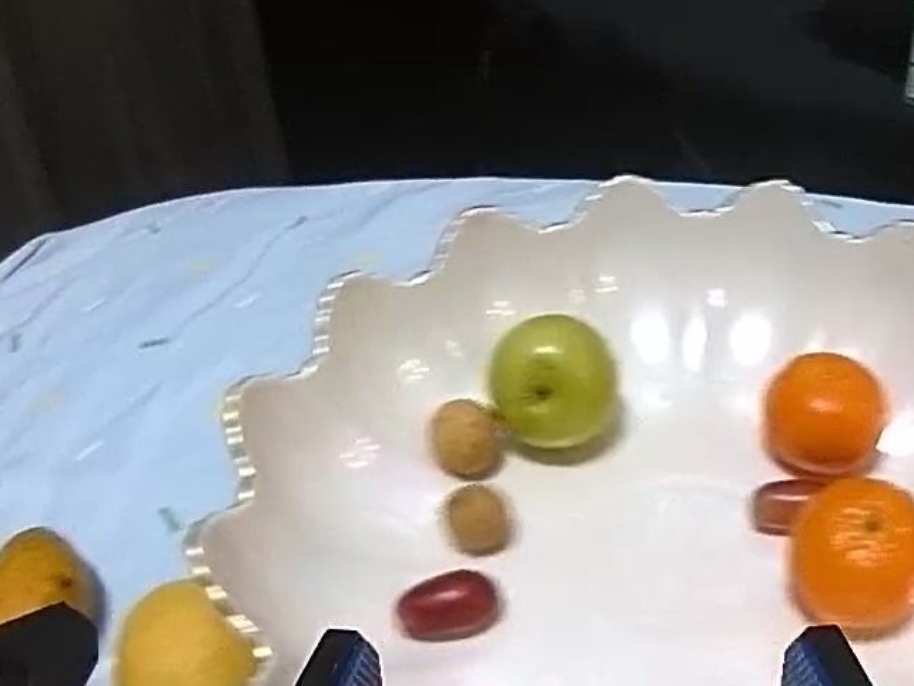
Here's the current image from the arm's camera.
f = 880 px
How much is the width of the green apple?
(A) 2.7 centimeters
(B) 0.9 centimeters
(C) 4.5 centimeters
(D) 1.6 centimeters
(C)
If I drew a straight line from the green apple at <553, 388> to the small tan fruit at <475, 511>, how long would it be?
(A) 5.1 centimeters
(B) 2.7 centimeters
(A)
